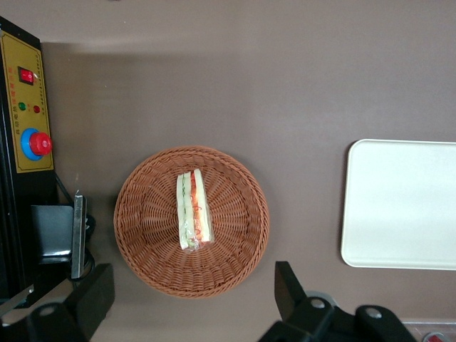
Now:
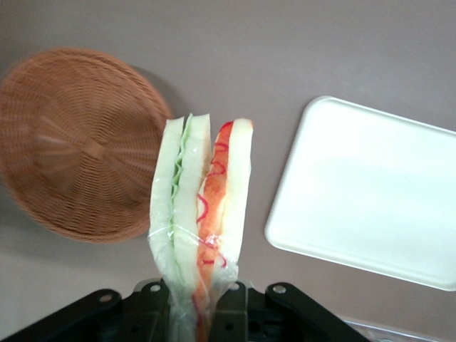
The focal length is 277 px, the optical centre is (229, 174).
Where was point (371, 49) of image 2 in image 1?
[382, 99]
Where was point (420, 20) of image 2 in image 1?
[409, 74]
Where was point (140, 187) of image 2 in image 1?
[233, 241]
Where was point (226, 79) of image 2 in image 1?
[282, 143]
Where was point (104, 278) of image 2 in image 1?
[209, 333]
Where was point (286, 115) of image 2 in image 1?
[333, 159]
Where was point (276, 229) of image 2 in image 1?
[349, 251]
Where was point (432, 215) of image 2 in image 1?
out of view
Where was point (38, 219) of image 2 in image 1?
[158, 287]
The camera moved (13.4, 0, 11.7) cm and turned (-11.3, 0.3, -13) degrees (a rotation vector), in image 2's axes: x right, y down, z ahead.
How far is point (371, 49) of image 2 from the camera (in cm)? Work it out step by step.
Same point in image 1: (382, 99)
Lens distortion: small
With the camera's turn undone = (382, 99) rotated by (11.3, -0.3, 13) degrees = (410, 77)
Disparity in x = 410 − 371 = 39 px
Pixels from centre = 410 − 229 = 181 px
Depth = (focal length × move right − pixels from centre × move ahead) / disparity = (277 × 13.4 − 181 × 11.7) / 39 = (3711.8 − 2117.7) / 39 = 1594.1 / 39 = 40.9 cm
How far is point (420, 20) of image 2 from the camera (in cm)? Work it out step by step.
Same point in image 1: (409, 74)
Lens distortion: small
With the camera's turn undone = (409, 74) rotated by (11.3, -0.3, 13) degrees = (447, 56)
Disparity in y = 56 − 20 = 36 px
Pixels from centre = 56 − 174 = -118 px
Depth = (focal length × move down − pixels from centre × move ahead) / disparity = (277 × 0 − (-118) × 11.7) / 36 = (0 − (-1380.6)) / 36 = 1380.6 / 36 = 38.3 cm
